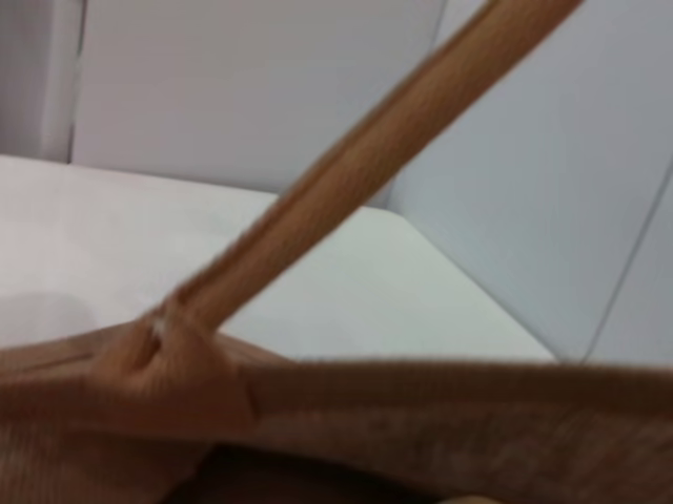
Please tell me the depth of the spot at pixel (33, 228) as seen from the camera. No need to be exact.
533mm
What's the z-distance of the spot at pixel (24, 170) from the camera? No need to be exact.
648mm
What's the z-distance of the spot at pixel (176, 45) from the camera? No need to be exact.
692mm
how far is the spot at pixel (393, 204) from the spot at pixel (380, 85) in real life
No need to be exact.
164mm
Who's closer to the camera, the spot at pixel (380, 85) or the spot at pixel (54, 269)?
the spot at pixel (54, 269)
how far away is the spot at pixel (393, 204) from the camera in this shot
No need to be exact.
870mm
